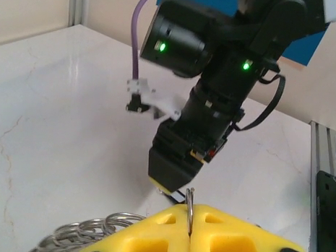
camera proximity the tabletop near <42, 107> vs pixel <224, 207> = pixel <224, 207>
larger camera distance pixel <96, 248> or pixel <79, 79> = pixel <79, 79>
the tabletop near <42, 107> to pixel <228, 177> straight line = 34.1 cm
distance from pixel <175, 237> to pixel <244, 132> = 54.6 cm
